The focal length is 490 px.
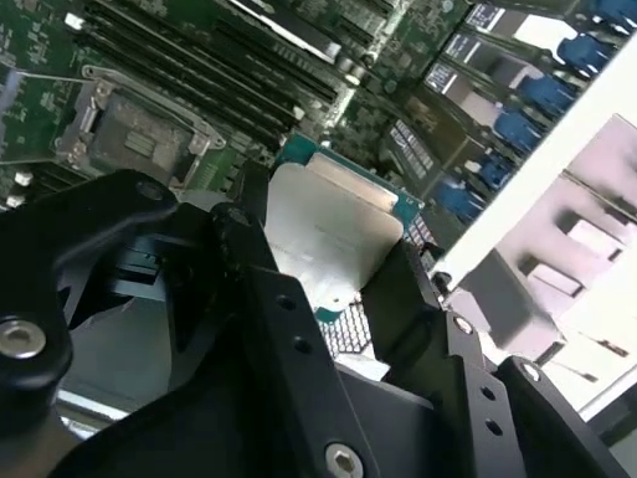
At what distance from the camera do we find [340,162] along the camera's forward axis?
13.8 cm

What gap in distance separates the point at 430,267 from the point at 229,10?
0.667 feet

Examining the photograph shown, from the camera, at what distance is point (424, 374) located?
0.356 ft

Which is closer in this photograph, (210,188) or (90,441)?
(90,441)

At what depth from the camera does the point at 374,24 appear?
1.041 feet

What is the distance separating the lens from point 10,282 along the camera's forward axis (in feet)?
0.22

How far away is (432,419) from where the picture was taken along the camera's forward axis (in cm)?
8.9

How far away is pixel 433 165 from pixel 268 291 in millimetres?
193

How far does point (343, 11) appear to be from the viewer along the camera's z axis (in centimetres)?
31.2

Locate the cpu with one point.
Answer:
(333,234)

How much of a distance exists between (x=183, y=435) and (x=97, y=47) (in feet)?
1.01

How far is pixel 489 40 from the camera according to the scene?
0.27m

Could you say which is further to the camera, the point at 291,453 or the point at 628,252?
the point at 628,252

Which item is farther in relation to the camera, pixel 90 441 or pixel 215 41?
pixel 215 41

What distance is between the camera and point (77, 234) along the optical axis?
0.270ft

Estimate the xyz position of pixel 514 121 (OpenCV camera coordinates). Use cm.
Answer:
(9.0, -5.4, 23.0)

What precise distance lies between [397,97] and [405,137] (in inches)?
1.64

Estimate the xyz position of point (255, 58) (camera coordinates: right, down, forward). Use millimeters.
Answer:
(-42, -117, 320)
